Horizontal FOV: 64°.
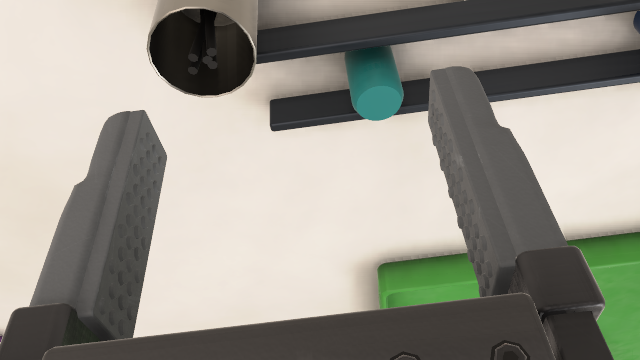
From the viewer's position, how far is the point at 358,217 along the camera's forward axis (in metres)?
0.592

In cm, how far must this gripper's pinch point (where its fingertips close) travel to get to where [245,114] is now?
34.4

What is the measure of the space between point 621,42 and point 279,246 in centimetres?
41.1

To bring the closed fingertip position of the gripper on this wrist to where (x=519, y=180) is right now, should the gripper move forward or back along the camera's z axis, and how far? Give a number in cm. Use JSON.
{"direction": "back", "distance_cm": 3.4}

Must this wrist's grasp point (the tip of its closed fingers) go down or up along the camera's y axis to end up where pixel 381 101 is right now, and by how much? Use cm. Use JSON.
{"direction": "up", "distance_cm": 4.3}

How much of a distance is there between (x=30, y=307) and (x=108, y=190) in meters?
0.029

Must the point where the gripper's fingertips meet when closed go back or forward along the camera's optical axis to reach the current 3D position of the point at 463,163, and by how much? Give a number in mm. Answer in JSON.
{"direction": "back", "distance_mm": 29}

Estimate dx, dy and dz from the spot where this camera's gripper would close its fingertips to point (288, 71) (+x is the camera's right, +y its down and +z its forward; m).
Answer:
(-0.019, -0.076, 0.304)

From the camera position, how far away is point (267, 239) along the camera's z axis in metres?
0.613

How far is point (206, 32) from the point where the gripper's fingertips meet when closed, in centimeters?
21.0

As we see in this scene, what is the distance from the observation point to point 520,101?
0.476 m

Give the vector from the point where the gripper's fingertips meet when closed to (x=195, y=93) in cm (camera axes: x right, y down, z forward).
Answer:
(-7.5, -4.0, 20.7)

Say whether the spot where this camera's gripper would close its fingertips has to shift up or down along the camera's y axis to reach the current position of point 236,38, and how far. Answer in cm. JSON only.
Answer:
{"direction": "up", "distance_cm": 8.7}

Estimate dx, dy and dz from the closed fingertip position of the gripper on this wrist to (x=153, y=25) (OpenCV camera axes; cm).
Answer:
(-9.0, -7.3, 16.8)

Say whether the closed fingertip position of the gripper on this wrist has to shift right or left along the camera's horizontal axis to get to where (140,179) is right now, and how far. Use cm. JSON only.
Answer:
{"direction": "left", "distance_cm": 3.3}

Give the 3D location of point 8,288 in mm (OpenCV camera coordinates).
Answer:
(-399, 139, 654)

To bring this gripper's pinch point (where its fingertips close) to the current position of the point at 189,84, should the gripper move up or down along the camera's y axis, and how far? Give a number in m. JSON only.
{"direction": "up", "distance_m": 0.047}

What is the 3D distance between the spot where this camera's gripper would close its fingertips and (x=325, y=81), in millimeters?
322

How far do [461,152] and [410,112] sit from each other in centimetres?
33.6

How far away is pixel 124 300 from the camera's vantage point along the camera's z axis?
9.9cm
